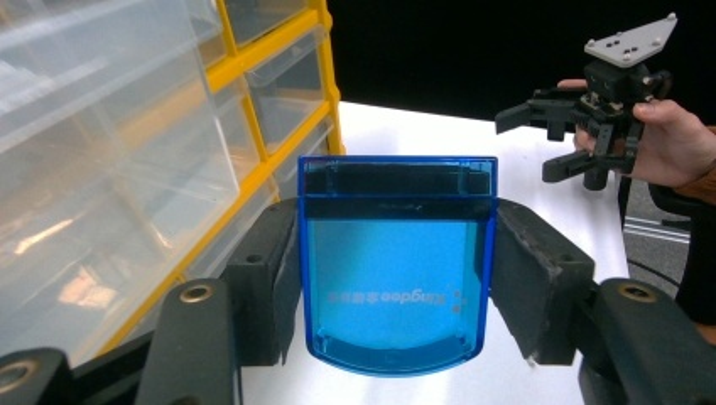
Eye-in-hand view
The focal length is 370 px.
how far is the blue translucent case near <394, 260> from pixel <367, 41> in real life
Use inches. 27.1
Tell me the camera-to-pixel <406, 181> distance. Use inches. 3.3
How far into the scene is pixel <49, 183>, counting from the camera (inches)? 6.0
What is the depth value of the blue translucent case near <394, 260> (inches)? 3.5
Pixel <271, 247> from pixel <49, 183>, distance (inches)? 5.4
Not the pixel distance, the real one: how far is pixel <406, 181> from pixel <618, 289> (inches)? 1.8
